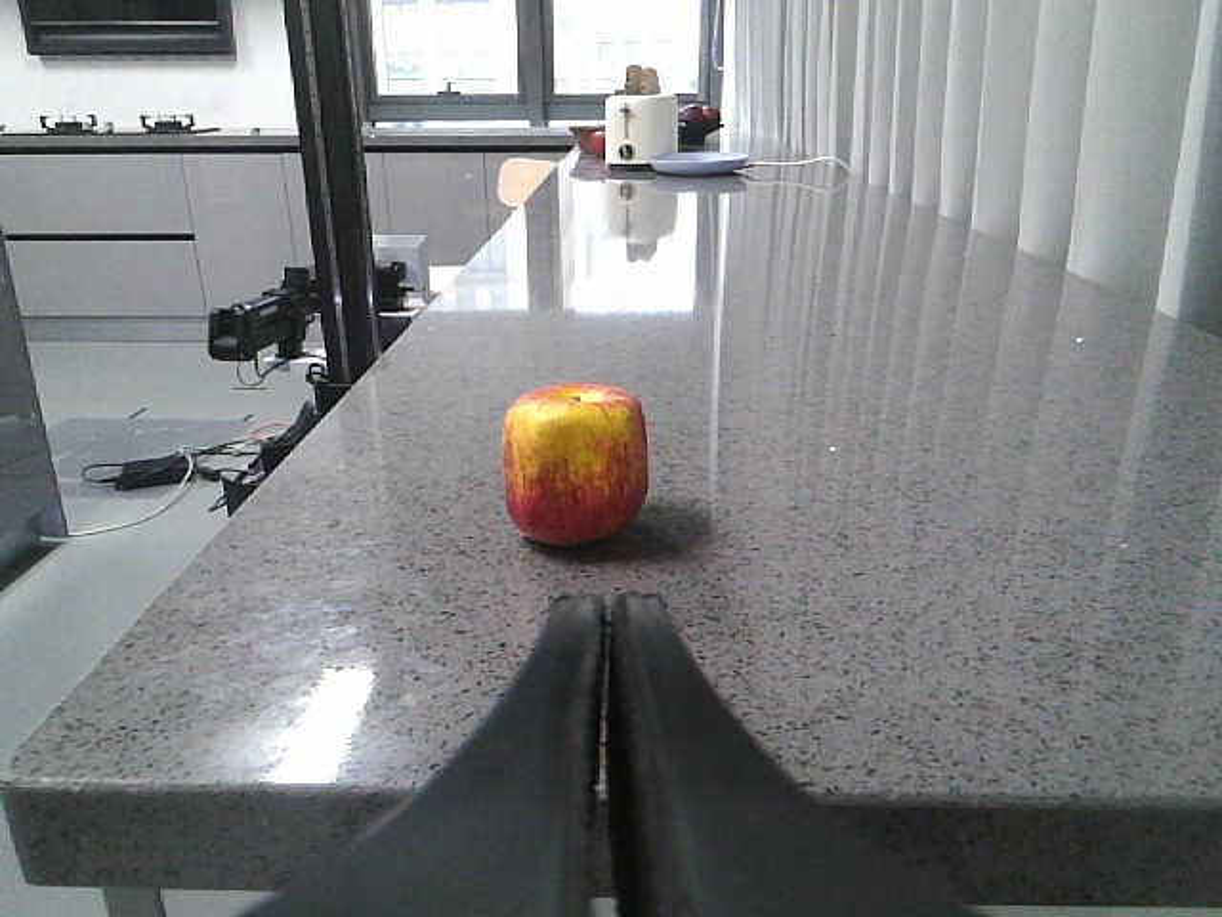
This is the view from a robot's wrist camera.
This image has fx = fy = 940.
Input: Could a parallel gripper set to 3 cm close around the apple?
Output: no
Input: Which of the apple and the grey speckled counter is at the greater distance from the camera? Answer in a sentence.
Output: The grey speckled counter, it's more distant.
